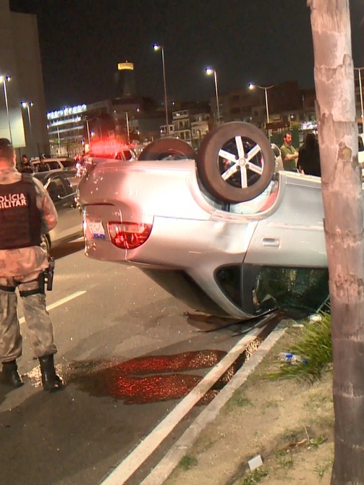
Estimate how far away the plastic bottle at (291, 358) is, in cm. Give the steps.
Opposite edges: (279, 355), (308, 361)
True size ~ 23.8 cm
Size in pixels = sqrt((308 - 279)**2 + (361 - 355)**2) = 30 px
Focal length ~ 800 px
Depth = focal length * true size / size in pixels = 800 * 23.8 / 30 = 634.7 cm
